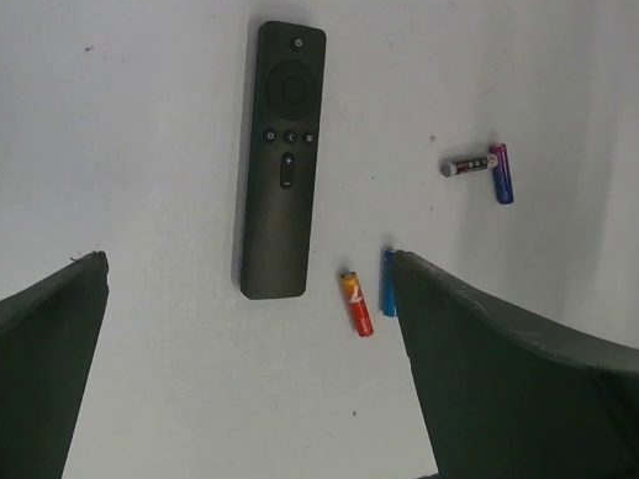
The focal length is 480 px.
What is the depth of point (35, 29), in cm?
21.7
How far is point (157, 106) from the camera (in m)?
0.243
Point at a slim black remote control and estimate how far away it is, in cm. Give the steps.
Position in the image: (290, 52)
Edges: (271, 298), (293, 25)
Apparent span = √((293 - 271)² + (298 - 25)²) = 274 px
Real span ≈ 14.8 cm
Depth = focal length · real span / apparent span = 480 · 14.8 / 274 = 25.9 cm
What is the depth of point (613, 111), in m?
0.384
